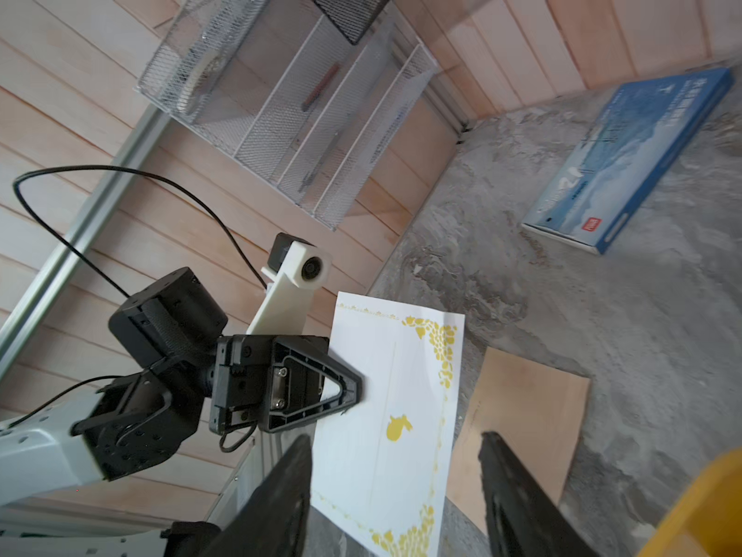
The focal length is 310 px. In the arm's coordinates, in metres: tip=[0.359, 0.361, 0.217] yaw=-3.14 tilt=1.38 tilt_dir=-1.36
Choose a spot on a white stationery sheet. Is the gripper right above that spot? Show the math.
White stationery sheet: pixel (396, 376)
Where the gripper would land: (643, 549)
Error right in the picture ≈ -0.055 m
Error up in the picture ≈ 0.067 m
Picture right, in the arm's axes = (cos(yaw), sin(yaw)) = (cos(-3.14), sin(-3.14)) = (-1.000, -0.002)
Picture up, in the arm's axes = (-sin(yaw), cos(yaw)) = (0.002, -1.000)
Move = error right · picture right + error up · picture up = -0.055 · (-1.000, -0.002) + 0.067 · (0.002, -1.000) = (0.055, -0.067) m
Goal = tip + move = (0.359, 0.361) + (0.055, -0.067) = (0.414, 0.294) m
Length of the move = √(0.055² + (-0.067)²) = 0.087 m
Lined up (within 0.02 m)? 0.087 ≥ 0.02, so no
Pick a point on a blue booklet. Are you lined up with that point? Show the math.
Blue booklet: pixel (632, 159)
Where the gripper would land: (643, 549)
Error right in the picture ≈ 0.135 m, after correcting for the viewing angle (in raw pixels, the point is left of the landing spot)
Error up in the picture ≈ 0.257 m
Picture right, in the arm's axes = (cos(yaw), sin(yaw)) = (cos(-3.14), sin(-3.14)) = (-1.000, -0.002)
Picture up, in the arm's axes = (-sin(yaw), cos(yaw)) = (0.002, -1.000)
Move = error right · picture right + error up · picture up = 0.135 · (-1.000, -0.002) + 0.257 · (0.002, -1.000) = (-0.134, -0.257) m
Goal = tip + move = (0.359, 0.361) + (-0.134, -0.257) = (0.225, 0.104) m
Length of the move = √((-0.134)² + (-0.257)²) = 0.290 m
Lined up (within 0.02 m)? 0.290 ≥ 0.02, so no
